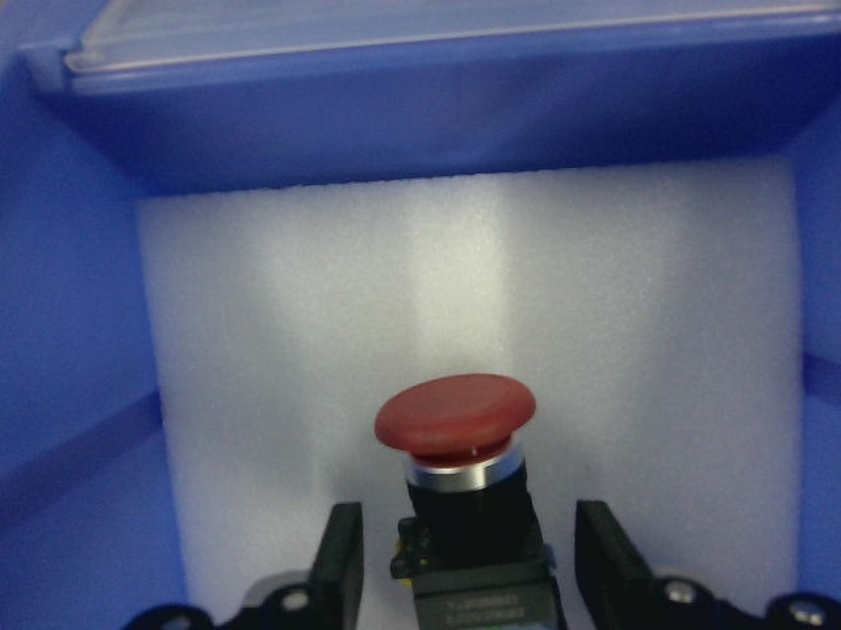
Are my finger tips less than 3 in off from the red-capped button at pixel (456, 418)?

Yep

